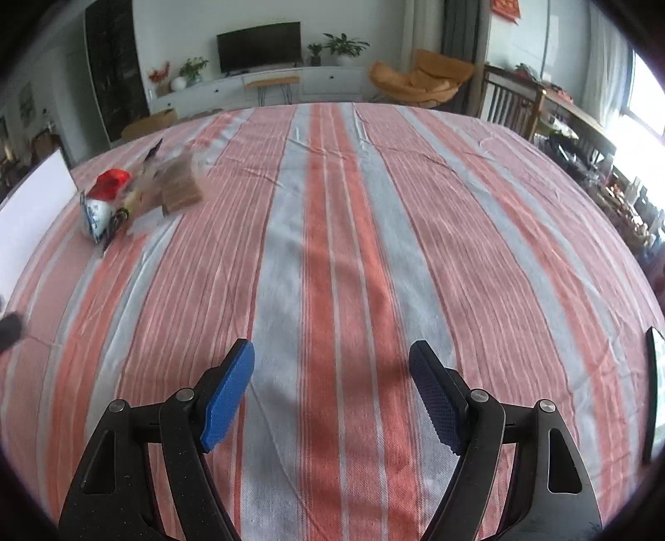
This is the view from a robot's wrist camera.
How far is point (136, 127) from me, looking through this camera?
179.4 cm

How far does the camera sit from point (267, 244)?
16.8 cm

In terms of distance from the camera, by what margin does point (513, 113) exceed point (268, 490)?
111.6 cm

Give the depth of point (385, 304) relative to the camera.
13.8 cm

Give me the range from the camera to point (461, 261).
16.0 cm

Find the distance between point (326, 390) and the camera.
10.9 cm

